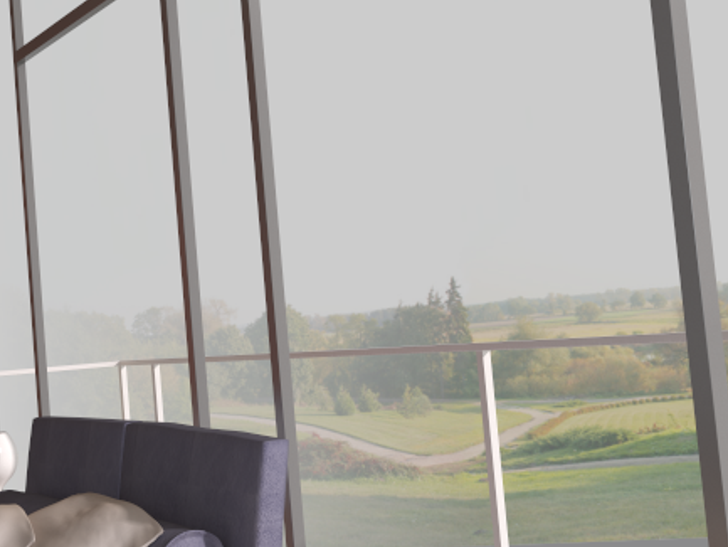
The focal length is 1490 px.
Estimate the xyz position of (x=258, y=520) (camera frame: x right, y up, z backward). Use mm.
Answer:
(-228, -528, -3207)

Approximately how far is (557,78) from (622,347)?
4.20 m

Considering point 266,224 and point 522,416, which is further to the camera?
point 522,416

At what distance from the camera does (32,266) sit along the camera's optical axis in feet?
19.9

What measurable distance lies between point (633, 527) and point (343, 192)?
21.9 feet

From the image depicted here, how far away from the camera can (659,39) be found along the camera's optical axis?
8.83 ft

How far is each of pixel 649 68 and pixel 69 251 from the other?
970 centimetres

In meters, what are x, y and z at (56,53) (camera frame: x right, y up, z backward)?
(-5.17, 3.71, -24.64)

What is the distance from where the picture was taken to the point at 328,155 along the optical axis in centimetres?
2384

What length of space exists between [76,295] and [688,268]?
22.5 m

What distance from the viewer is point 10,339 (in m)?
24.7

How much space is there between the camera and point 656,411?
75.2 feet

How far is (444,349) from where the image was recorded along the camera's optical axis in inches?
187

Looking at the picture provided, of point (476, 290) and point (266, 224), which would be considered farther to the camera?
point (476, 290)

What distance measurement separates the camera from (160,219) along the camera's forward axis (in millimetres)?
24288

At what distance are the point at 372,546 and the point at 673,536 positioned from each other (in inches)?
176

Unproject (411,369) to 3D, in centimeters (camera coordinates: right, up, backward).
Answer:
(71, -149, -2355)

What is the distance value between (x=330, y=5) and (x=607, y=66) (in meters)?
4.43

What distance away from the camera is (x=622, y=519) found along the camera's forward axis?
75.5ft

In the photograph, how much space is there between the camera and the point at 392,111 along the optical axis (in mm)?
23687

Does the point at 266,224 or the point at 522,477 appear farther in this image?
the point at 522,477
